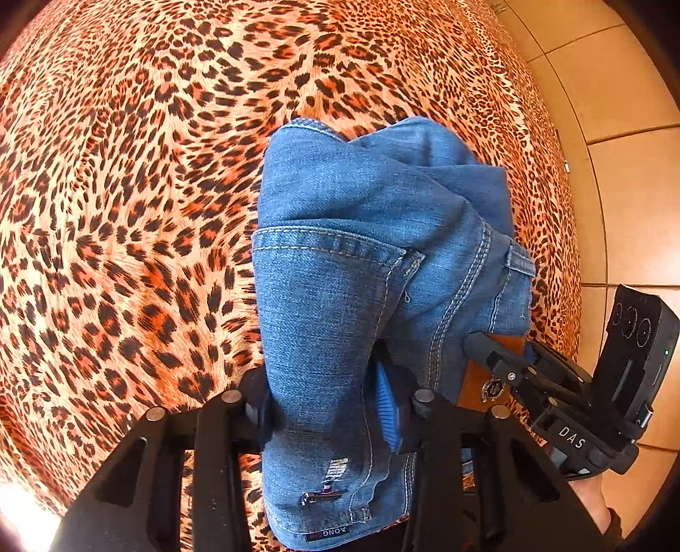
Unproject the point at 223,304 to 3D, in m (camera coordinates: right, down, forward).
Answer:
(-0.058, 0.011, 0.133)

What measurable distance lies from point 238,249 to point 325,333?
77 mm

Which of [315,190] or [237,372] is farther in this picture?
[237,372]

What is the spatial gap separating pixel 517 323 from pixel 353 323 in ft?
0.41

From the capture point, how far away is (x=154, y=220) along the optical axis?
119 mm

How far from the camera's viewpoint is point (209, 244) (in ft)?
0.43

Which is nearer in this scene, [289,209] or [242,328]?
[289,209]

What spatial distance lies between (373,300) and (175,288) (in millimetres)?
104

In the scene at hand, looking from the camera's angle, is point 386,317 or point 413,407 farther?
point 386,317

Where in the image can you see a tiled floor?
(628, 149)

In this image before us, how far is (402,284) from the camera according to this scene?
0.11 m

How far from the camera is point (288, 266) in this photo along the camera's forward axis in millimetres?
86

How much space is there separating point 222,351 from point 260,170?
10.5 cm

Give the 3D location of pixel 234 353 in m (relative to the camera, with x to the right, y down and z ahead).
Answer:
(-0.054, 0.038, 0.134)

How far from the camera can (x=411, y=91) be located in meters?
0.18

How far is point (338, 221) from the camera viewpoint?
0.09 meters

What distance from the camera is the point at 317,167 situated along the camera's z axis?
0.09m

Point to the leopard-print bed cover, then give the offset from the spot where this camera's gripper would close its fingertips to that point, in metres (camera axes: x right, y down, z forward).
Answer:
(128, 212), offset (-0.116, -0.076, -0.019)

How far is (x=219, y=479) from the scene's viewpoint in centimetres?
4.4
